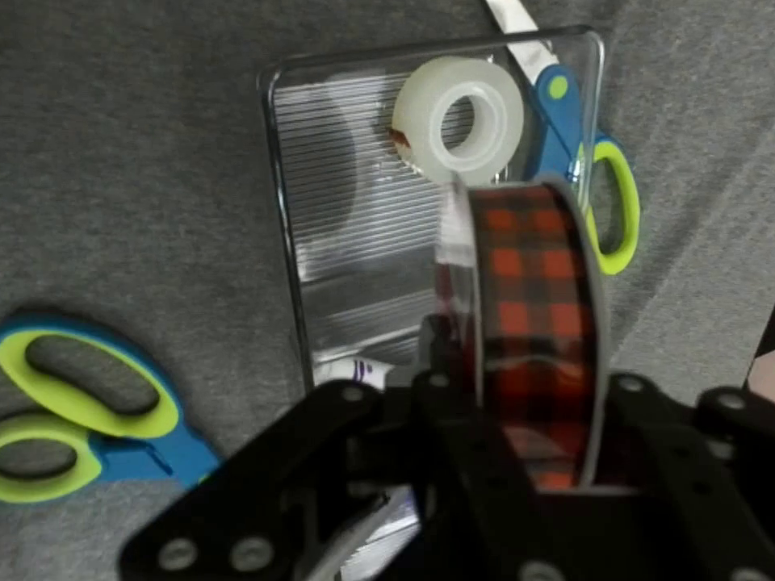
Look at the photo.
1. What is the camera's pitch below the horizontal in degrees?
55
